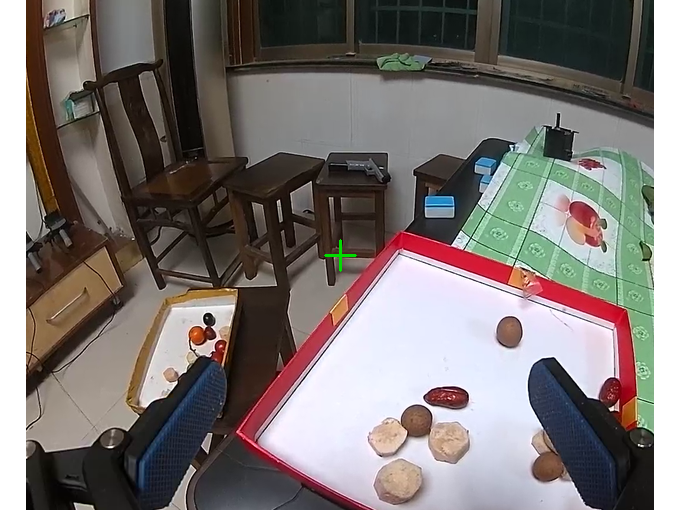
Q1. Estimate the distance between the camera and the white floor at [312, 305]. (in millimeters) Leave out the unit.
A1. 1437

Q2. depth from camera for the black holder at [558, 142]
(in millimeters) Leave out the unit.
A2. 549

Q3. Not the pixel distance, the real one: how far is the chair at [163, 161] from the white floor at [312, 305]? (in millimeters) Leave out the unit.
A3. 895

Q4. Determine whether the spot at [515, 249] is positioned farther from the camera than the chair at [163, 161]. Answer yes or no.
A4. no

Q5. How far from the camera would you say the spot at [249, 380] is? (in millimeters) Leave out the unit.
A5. 603

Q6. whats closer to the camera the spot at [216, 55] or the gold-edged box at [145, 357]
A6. gold-edged box at [145, 357]

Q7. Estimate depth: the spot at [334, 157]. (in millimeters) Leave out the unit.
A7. 1467

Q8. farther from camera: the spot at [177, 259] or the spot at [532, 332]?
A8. spot at [177, 259]

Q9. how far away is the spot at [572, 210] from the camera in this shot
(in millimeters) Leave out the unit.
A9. 423

